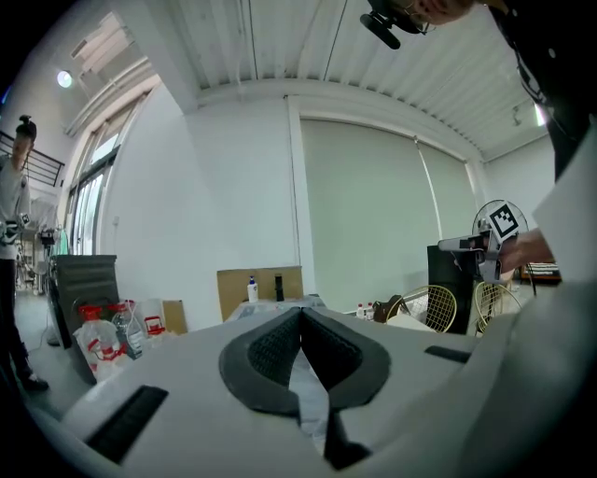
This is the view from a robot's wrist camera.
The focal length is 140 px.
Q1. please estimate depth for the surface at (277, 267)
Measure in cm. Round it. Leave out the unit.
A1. 98

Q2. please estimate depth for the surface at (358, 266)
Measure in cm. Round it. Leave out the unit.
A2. 124

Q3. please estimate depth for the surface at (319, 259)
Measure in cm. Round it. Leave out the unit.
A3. 120

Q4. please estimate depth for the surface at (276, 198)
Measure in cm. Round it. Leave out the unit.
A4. 103

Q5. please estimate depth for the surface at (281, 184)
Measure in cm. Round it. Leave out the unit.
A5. 104

